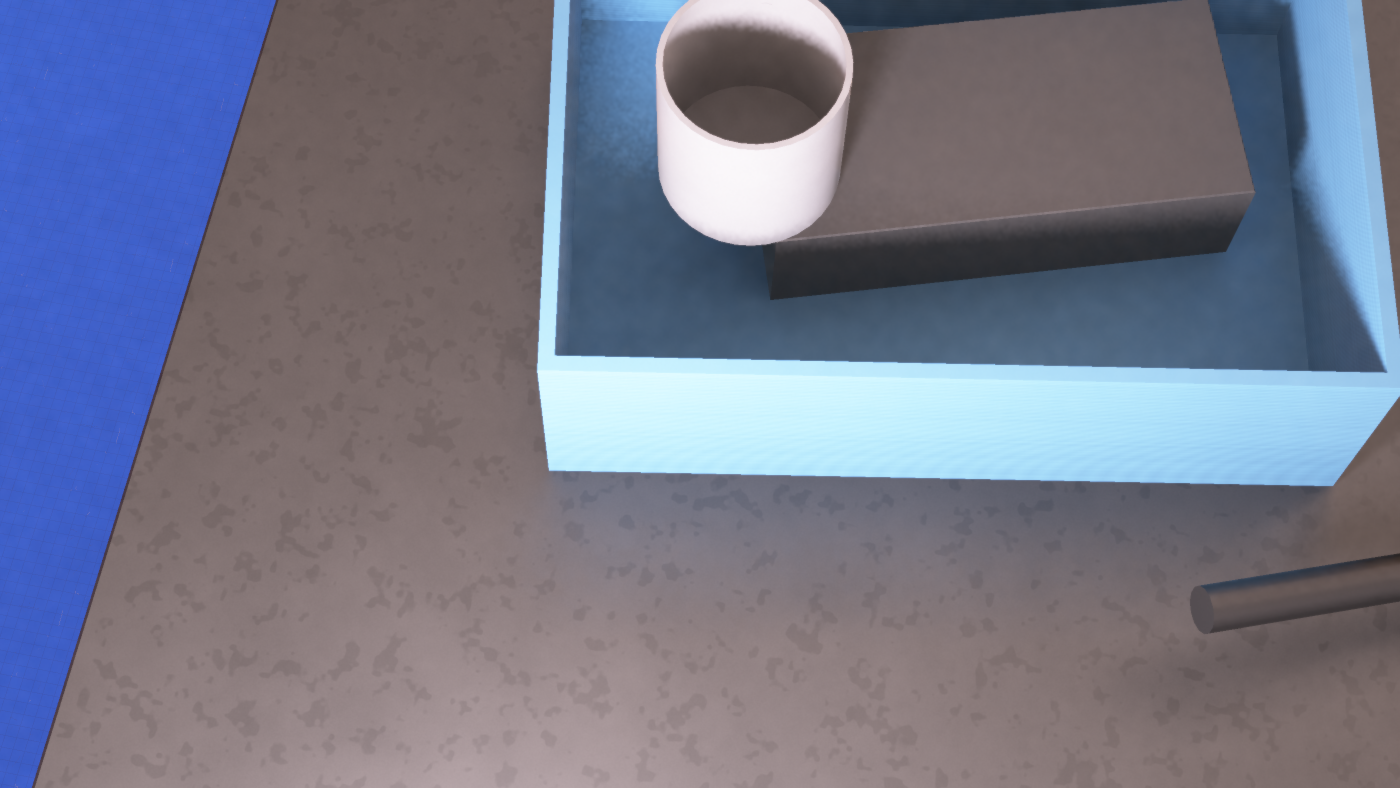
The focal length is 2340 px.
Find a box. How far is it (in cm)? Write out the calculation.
Pixel: (1027, 151)
Edges: (842, 163), (1237, 121)
Span in the image = √((1237 − 842)² + (163 − 121)²) = 397 px
Actual span ≈ 19.4 cm
Distance from the camera = focal length × actual span ÷ span in the image = 2340 × 19.4 ÷ 397 = 114.3 cm
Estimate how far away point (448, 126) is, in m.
1.206
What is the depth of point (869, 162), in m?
1.125
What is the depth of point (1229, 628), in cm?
103.9
